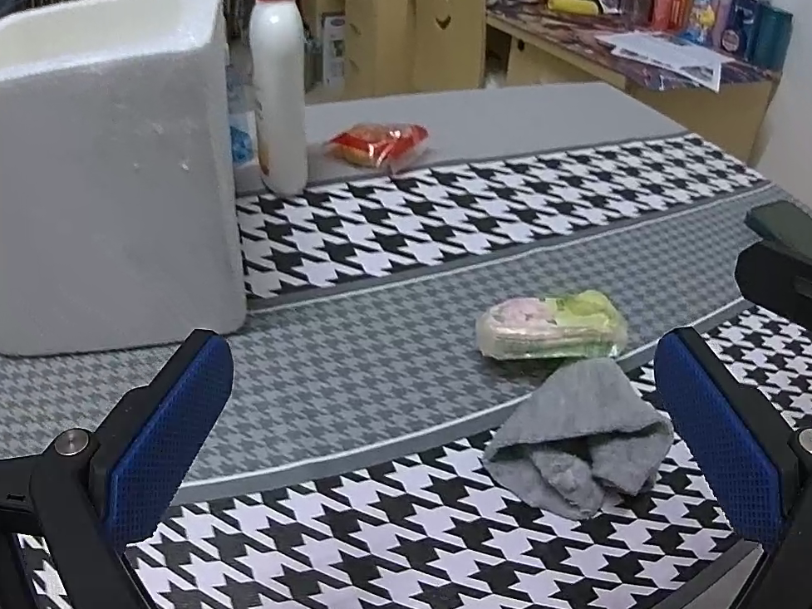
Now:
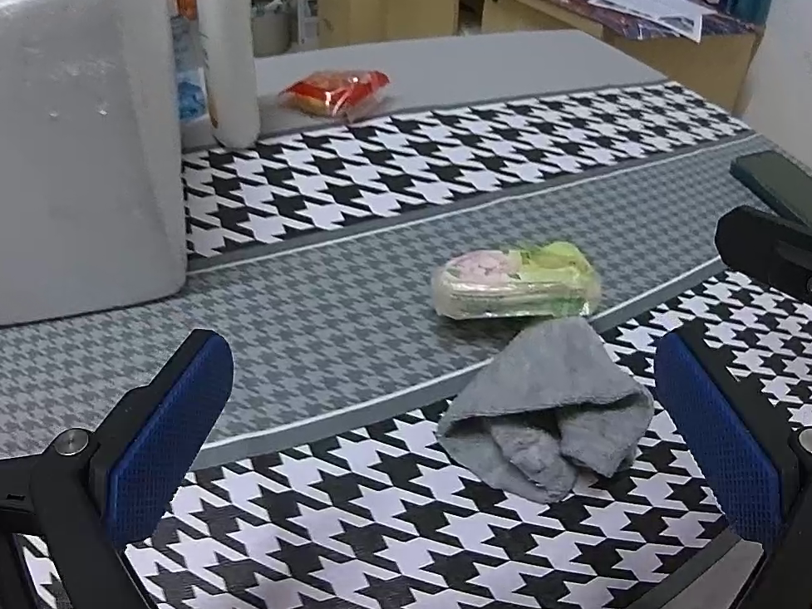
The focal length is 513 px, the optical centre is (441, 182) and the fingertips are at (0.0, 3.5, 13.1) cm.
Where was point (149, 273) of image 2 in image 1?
[212, 312]
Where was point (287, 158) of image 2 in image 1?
[334, 206]
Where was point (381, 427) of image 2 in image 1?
[431, 454]
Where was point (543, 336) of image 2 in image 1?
[576, 374]
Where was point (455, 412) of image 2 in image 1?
[499, 440]
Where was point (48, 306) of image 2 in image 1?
[113, 338]
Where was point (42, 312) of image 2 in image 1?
[106, 343]
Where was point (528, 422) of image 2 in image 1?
[564, 449]
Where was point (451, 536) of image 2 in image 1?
[495, 548]
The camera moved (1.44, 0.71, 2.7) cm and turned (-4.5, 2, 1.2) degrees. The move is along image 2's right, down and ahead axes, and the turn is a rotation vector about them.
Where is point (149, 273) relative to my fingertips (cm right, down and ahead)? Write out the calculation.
Match in image 1: (212, 312)
Lens distortion: too large to triangulate
Estimated depth ≈ 20.9 cm
Right of the camera ≈ -13.7 cm
Down from the camera ≈ 4.3 cm
From the fingertips = (right, down, depth) − fingertips = (-13.7, 4.3, 20.9) − (0.0, 3.5, 13.1) = (-13.7, 0.8, 7.8) cm
Between the fingers? no
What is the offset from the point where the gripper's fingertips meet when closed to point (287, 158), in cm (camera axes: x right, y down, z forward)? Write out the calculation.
Match in image 1: (334, 206)
Lens distortion: too large to triangulate
Estimated depth ≈ 33.3 cm
Right of the camera ≈ -10.4 cm
Down from the camera ≈ -1.6 cm
From the fingertips = (right, down, depth) − fingertips = (-10.4, -1.6, 33.3) − (0.0, 3.5, 13.1) = (-10.4, -5.1, 20.2) cm
Between the fingers? no
